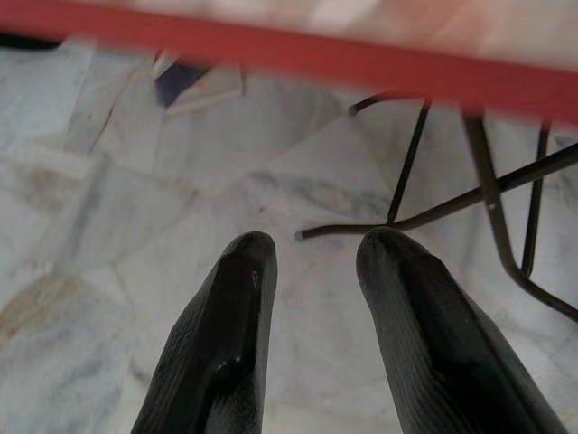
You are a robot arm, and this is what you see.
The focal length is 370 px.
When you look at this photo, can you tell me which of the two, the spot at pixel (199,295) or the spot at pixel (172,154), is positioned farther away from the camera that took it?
The spot at pixel (172,154)
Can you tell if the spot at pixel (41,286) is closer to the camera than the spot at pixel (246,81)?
Yes
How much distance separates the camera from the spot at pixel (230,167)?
About 0.974 meters
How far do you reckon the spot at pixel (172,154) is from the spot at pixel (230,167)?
About 0.182 meters
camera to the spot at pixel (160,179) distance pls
About 0.985 meters
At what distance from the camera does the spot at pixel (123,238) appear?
About 0.921 meters
